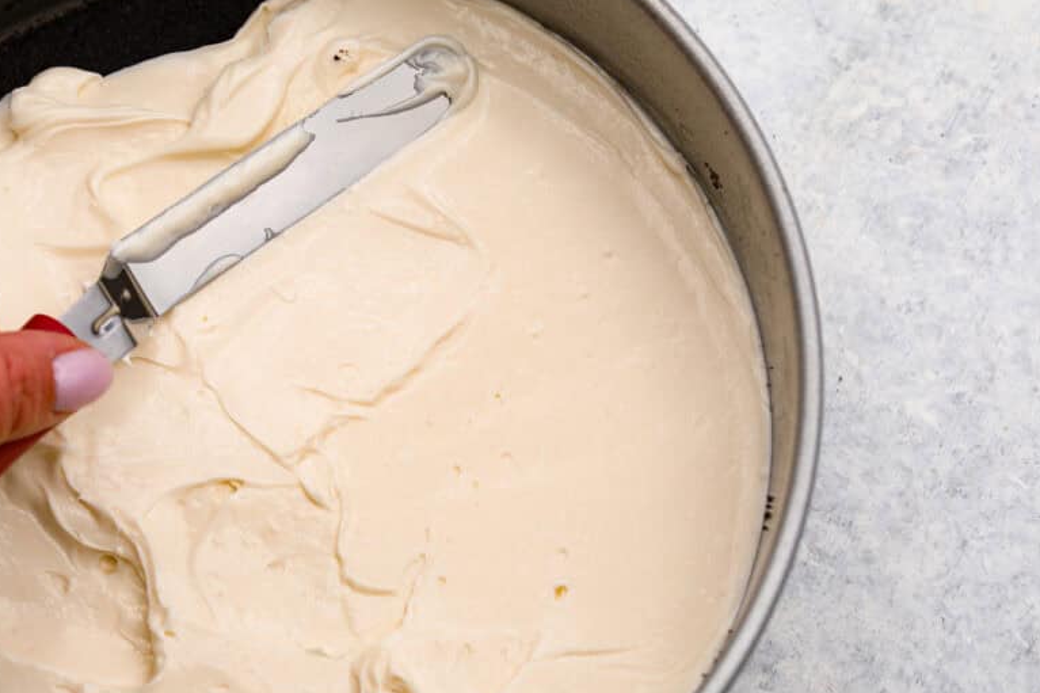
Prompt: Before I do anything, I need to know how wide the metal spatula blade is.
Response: 1.8 cm

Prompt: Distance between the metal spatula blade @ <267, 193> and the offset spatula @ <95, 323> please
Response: 4.9 cm

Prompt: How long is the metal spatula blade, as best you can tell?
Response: 10.8 cm

